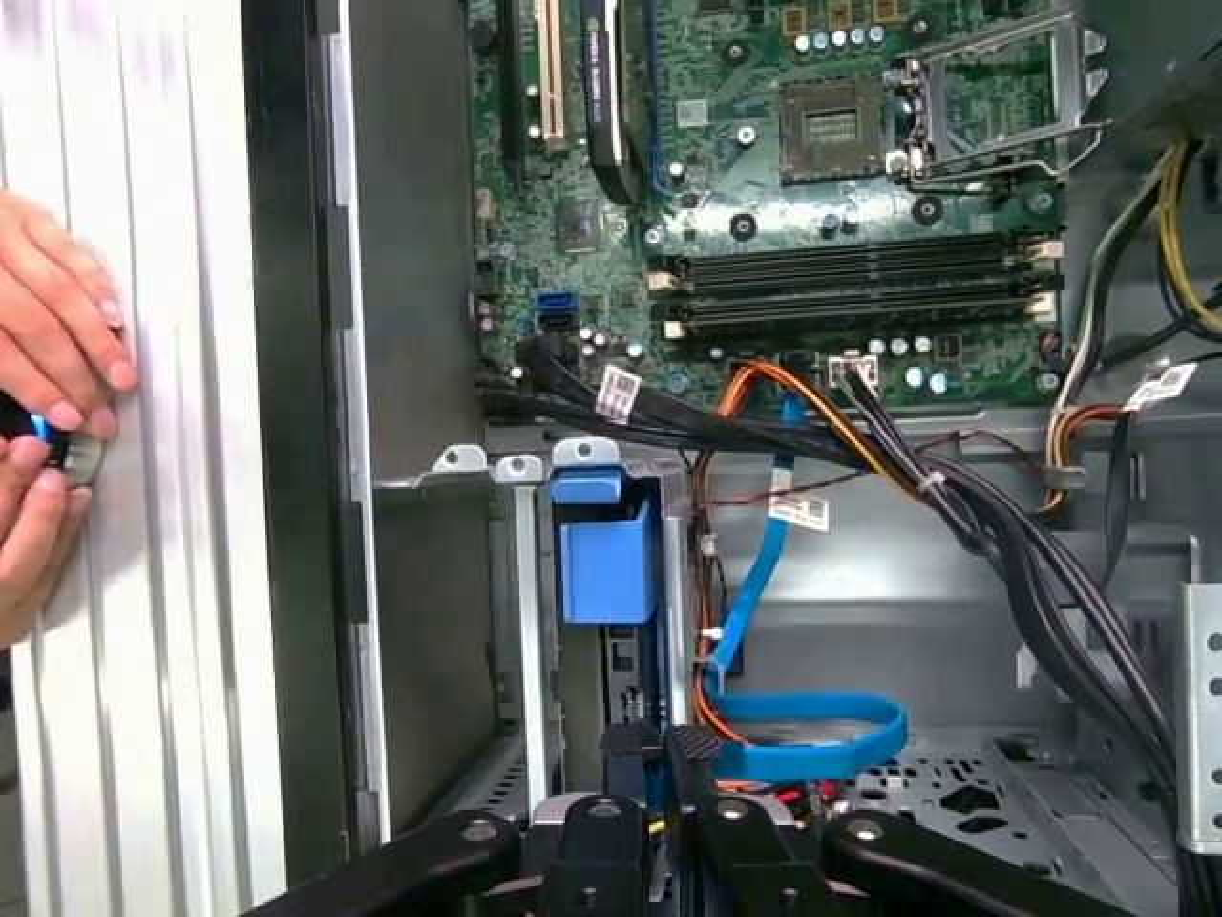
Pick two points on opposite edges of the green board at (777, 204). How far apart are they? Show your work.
Physical size ≈ 24.6 cm
Edges: (476, 204), (1060, 204)
Apparent size = 1060 − 476 = 584 px
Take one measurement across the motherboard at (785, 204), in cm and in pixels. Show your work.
Physical size ≈ 24.8 cm
Edges: (474, 204), (1060, 204)
Apparent size = 1060 − 474 = 586 px
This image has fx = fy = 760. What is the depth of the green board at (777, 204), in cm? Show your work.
Depth = focal length × physical size ÷ apparent size = 760 × 24.6 ÷ 584 = 32.0 cm
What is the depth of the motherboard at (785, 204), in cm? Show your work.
Depth = focal length × physical size ÷ apparent size = 760 × 24.8 ÷ 586 = 32.2 cm
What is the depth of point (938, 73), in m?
0.304
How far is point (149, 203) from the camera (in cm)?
40.2
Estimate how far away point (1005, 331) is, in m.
0.308
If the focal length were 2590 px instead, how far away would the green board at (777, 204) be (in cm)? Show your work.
Depth = focal length × physical size ÷ apparent size = 2590 × 24.6 ÷ 584 = 109.1 cm
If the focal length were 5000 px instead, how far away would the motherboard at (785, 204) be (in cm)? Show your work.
Depth = focal length × physical size ÷ apparent size = 5000 × 24.8 ÷ 586 = 211.6 cm
